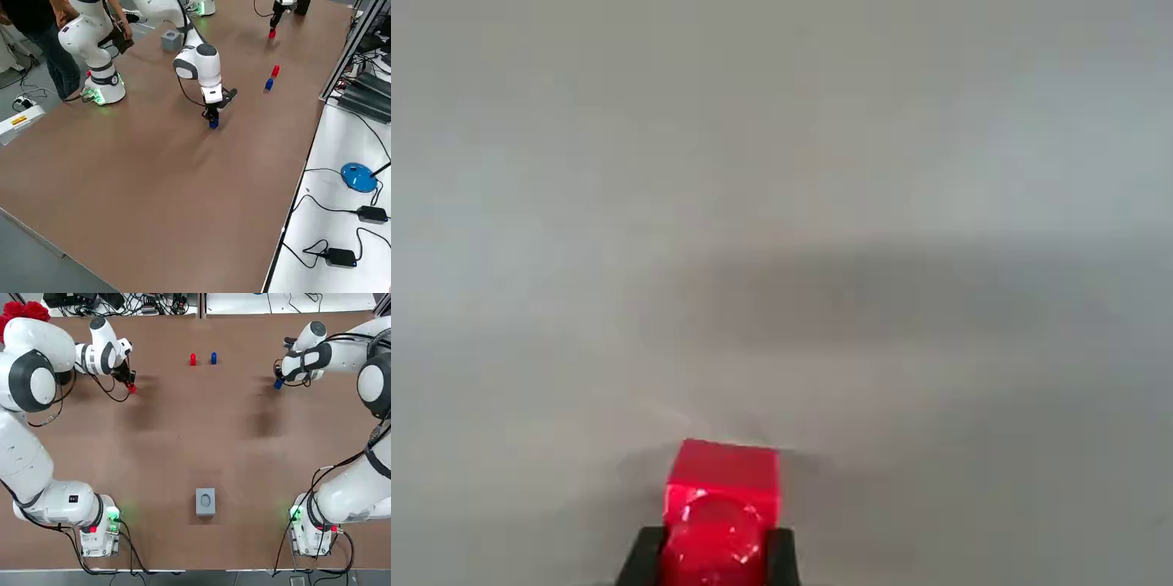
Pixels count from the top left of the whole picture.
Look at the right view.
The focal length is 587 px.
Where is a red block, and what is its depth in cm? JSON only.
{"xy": [717, 531], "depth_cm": 14.0}
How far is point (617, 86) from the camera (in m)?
0.171
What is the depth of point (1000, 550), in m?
0.200
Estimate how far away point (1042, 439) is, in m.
0.194
